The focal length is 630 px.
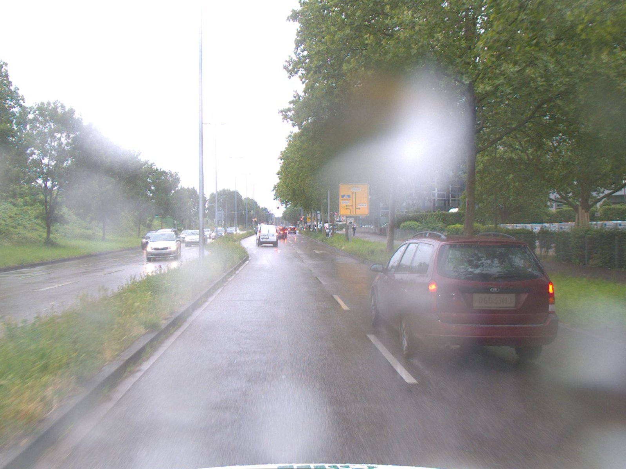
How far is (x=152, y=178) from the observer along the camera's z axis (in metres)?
73.9

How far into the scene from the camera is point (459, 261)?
21.9 ft

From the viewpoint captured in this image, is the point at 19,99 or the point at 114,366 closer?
the point at 114,366

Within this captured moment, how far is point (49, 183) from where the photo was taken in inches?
1830

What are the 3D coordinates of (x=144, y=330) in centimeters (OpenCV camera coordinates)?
(-223, 120, 828)

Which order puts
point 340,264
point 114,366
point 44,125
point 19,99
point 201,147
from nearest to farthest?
point 114,366, point 201,147, point 19,99, point 44,125, point 340,264

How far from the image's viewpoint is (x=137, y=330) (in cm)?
805

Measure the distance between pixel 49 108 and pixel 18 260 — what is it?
17153 millimetres

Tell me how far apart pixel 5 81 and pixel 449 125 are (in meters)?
23.0

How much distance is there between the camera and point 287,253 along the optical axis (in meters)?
55.4

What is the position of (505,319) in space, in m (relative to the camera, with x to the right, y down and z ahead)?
(1.99, 0.84, 6.61)

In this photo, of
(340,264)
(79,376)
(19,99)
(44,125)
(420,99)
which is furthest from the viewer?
(340,264)

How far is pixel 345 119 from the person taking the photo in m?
34.3

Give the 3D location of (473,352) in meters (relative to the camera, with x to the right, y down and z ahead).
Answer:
(1.72, 1.21, 6.85)

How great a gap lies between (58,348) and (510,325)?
446 cm

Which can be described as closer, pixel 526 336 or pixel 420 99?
pixel 526 336

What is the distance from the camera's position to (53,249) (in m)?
39.5

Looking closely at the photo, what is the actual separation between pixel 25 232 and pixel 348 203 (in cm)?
2677

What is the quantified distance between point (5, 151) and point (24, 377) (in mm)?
28220

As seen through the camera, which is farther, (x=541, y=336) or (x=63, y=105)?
(x=63, y=105)

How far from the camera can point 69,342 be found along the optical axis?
6.14 meters

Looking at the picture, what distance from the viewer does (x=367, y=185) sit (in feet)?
182

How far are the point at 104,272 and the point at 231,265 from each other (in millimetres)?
4888
